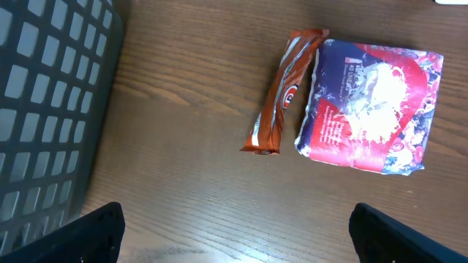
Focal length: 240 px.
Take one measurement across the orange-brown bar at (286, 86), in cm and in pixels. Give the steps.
True size ≈ 17.0 cm
Opposite edges: (258, 153), (312, 29)
Size in the image = √((312 - 258)² + (153 - 29)²) = 135 px
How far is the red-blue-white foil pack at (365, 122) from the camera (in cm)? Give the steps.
True size ≈ 13.3 cm
Opposite edges: (357, 168), (380, 46)
Size in the image = √((380 - 357)² + (168 - 46)²) = 124 px
Depth = focal length × true size / size in the image = 240 × 13.3 / 124 = 25.7 cm
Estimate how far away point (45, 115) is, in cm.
23.0
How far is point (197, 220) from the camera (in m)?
0.31
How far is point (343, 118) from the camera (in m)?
0.24
